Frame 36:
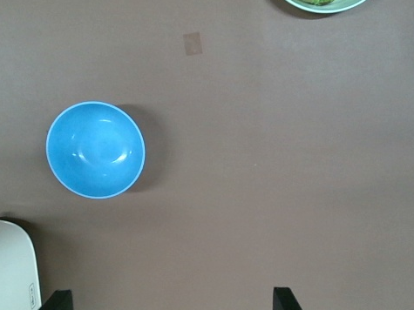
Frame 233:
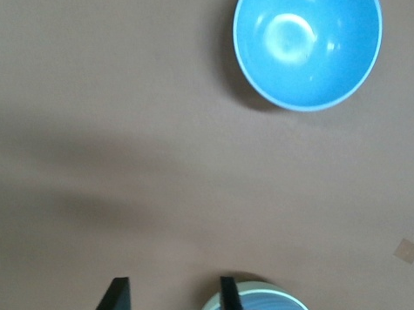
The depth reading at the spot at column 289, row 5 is 329 mm.
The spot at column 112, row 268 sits 362 mm from the camera.
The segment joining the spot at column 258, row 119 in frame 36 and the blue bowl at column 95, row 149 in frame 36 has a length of 247 mm.
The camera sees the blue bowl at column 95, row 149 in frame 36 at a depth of 499 mm.
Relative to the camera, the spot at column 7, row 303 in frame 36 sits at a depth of 430 mm.
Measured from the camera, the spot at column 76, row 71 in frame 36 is 488 mm away.
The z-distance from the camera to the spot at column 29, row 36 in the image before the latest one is 476 mm.
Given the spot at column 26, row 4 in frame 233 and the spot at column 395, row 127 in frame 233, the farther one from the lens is the spot at column 395, row 127 in frame 233.
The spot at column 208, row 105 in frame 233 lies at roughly 349 mm from the camera.
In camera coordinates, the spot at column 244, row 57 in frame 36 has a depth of 493 mm.
